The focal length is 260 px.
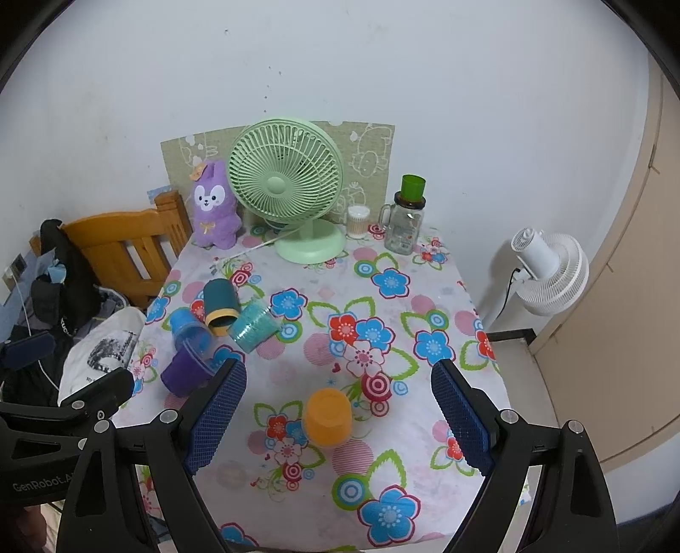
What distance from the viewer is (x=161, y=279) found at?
786 mm

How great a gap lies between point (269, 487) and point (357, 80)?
0.77 metres

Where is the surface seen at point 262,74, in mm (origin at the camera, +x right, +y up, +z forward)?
(-169, 483, 417)

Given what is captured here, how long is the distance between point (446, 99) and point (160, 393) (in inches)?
34.27

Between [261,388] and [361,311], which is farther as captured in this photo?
[361,311]

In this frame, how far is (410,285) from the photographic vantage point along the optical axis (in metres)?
0.56

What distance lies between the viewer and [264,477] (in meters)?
0.29

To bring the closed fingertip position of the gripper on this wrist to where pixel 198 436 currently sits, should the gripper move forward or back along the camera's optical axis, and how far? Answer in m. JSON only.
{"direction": "back", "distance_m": 0.062}

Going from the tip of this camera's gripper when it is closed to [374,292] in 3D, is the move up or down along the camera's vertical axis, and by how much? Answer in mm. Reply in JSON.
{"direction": "up", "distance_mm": 33}

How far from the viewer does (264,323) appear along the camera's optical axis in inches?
16.26

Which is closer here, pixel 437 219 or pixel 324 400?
pixel 324 400

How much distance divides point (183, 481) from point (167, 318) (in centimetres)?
53.4

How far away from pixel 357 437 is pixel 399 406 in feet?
0.27

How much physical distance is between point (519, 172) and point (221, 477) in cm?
100.4

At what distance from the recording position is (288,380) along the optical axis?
1.316 ft

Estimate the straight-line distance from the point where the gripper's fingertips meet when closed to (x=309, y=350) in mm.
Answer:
323

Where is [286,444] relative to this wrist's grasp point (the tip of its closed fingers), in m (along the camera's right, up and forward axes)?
(-0.076, -0.185, 0.199)

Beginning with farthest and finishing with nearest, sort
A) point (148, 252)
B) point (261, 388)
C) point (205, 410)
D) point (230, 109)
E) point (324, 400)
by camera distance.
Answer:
point (148, 252) > point (230, 109) > point (261, 388) > point (324, 400) > point (205, 410)

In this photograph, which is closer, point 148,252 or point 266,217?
point 266,217

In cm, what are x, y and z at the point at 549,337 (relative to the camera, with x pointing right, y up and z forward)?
(117.6, -25.7, 108.4)

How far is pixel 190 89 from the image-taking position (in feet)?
1.34

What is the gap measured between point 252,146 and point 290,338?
0.34m

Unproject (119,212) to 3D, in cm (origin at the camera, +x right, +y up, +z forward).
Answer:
(-68.2, 24.4, 57.9)

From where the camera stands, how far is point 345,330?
1.551 feet

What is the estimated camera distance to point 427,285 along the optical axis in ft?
1.83

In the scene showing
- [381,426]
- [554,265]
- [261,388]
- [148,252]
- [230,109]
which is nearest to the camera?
[381,426]

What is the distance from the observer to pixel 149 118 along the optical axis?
43.3 centimetres
